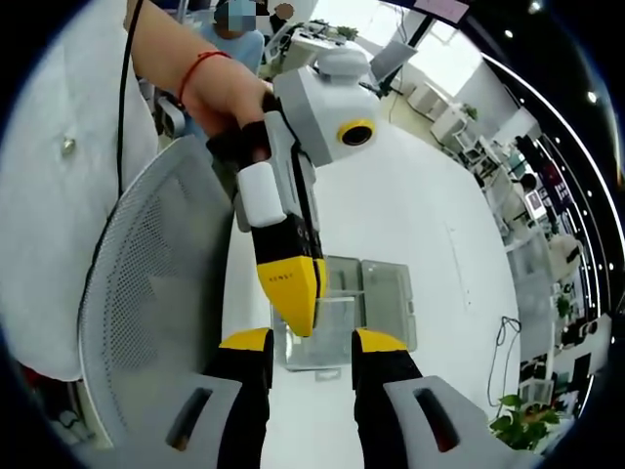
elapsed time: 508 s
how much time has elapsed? 508 seconds
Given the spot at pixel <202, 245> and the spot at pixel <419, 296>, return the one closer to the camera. spot at pixel <202, 245>
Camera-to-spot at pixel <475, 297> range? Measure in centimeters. 45.9
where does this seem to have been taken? it looks like a busy office or lab with a white table in the middle.
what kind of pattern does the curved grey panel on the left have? it's covered in lots of tiny holes, like a mesh.
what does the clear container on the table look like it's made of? see-through plastic
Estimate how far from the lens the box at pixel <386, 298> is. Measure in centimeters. 32.5
